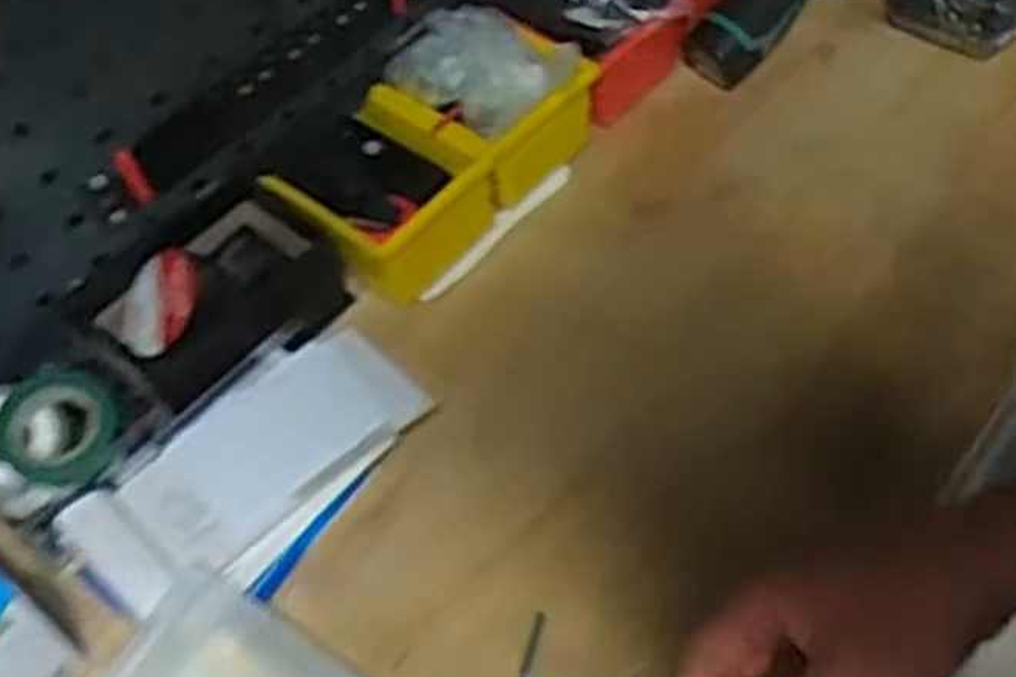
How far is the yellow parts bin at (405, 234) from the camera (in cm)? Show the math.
Endpoints: (311, 123), (455, 265)
Physical size ~ 13.6 cm
Size in the image = sqrt((455 - 311)**2 + (265 - 123)**2) = 202 px
Focal length ~ 1220 px
Distance = focal length * physical size / size in the image = 1220 * 13.6 / 202 = 82.1 cm
